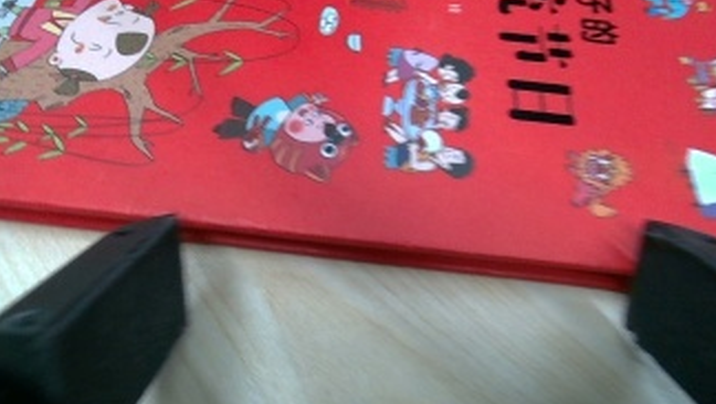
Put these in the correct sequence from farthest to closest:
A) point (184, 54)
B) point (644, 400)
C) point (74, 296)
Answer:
point (184, 54)
point (644, 400)
point (74, 296)

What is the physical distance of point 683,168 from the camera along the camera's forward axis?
10.4 cm

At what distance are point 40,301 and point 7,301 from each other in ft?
0.175

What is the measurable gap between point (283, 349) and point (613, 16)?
117 mm

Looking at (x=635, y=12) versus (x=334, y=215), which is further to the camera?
(x=635, y=12)

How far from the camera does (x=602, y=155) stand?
0.345ft

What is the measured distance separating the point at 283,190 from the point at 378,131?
0.98 inches

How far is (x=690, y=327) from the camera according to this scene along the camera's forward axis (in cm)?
7.0

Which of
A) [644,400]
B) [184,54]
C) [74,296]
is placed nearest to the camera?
[74,296]

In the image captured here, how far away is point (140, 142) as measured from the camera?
103 millimetres

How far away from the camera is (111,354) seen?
0.061 meters

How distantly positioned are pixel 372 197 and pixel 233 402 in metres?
0.048

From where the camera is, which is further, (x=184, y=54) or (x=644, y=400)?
(x=184, y=54)

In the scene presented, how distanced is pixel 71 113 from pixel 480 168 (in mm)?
91

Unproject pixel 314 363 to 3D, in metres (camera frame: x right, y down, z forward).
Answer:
(-0.008, 0.031, 0.094)

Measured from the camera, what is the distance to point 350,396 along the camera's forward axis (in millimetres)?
91

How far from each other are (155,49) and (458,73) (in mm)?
73

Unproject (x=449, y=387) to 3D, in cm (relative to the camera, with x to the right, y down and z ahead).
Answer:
(1.8, 3.6, 9.2)

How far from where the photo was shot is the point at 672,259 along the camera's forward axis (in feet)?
0.239

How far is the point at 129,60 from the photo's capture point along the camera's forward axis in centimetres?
11.4

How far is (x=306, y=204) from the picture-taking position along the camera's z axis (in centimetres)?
9.8

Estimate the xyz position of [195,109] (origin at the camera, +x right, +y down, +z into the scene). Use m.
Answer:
(-0.036, -0.021, 0.108)
